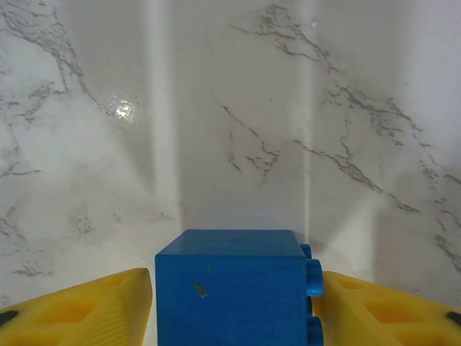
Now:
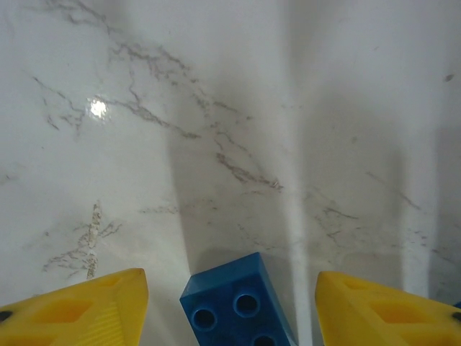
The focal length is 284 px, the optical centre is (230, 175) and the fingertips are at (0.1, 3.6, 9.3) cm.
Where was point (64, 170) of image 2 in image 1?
[236, 220]
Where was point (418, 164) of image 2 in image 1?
out of view
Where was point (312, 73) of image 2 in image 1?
out of view
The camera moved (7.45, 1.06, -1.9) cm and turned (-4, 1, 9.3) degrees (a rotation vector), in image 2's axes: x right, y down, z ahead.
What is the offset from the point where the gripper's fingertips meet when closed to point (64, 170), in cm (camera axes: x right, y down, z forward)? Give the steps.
Same point in image 1: (236, 220)
Lens distortion: small
Without the rotation = (236, 220) rotated by (4, -1, -9.3) degrees = (237, 199)
Disparity in x = 237 − 64 = 173 px
Pixels from centre = 237 − 230 = 7 px
Depth = (focal length × move right − pixels from centre × move ahead) ÷ disparity = (284 × 7.45 − 7 × (-1.9)) ÷ 173 = (2115.8 − (-13.3)) ÷ 173 = 2129.1 ÷ 173 = 12.3 cm
Right of the camera = (x − centre x) × depth ÷ focal length = (64 − 230) × 12.3 ÷ 284 = -7.2 cm
Down from the camera = (y − centre y) × depth ÷ focal length = (170 − 175) × 12.3 ÷ 284 = -0.2 cm
From the fingertips = (right, down, depth) − fingertips = (-7.2, -0.2, 12.3) − (0.1, 3.6, 9.3) = (-7.3, -3.8, 3.0) cm
Between the fingers? no
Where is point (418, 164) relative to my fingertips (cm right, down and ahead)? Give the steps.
Same point in image 1: out of view, so can't triangulate
Depth by eye ≈ 10.9 cm
Right of the camera = (x − centre x) × depth ÷ focal length = (418 − 230) × 10.9 ÷ 284 = 7.2 cm
Down from the camera = (y − centre y) × depth ÷ focal length = (164 − 175) × 10.9 ÷ 284 = -0.4 cm
From the fingertips = (right, down, depth) − fingertips = (7.2, -0.4, 10.9) − (0.1, 3.6, 9.3) = (7.1, -4.0, 1.6) cm
Between the fingers? no
